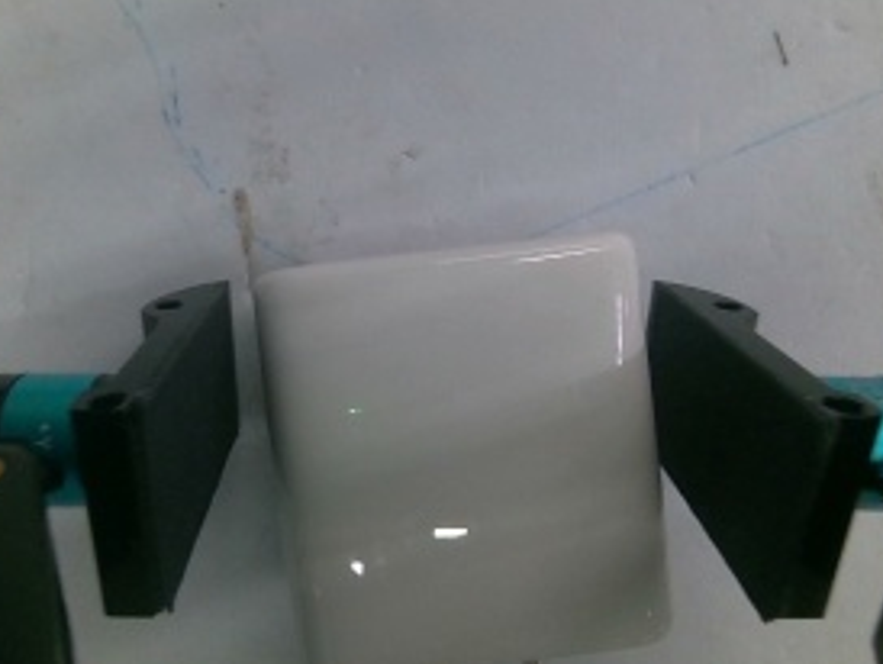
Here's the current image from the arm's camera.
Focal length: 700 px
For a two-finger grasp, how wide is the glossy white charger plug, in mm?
42 mm
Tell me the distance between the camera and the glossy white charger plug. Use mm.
78 mm
